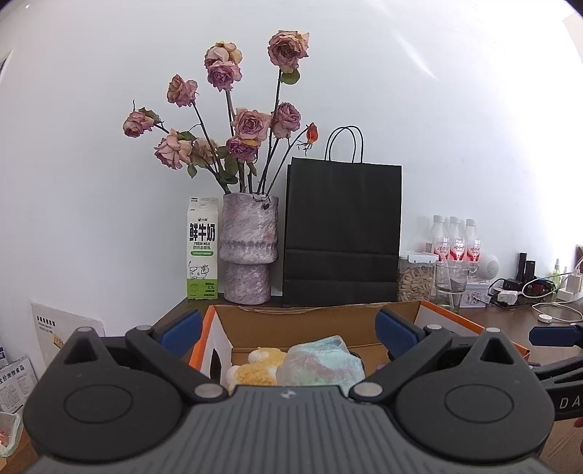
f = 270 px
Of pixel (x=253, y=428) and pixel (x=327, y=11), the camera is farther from pixel (x=327, y=11).
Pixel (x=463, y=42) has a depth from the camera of twenty-five inches.
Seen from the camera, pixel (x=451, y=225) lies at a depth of twenty-six inches.
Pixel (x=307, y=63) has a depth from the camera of twenty-six inches.
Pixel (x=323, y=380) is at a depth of six inches.
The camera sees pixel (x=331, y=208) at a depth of twenty-three inches.
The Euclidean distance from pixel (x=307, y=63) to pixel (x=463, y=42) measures twenty-five inches.
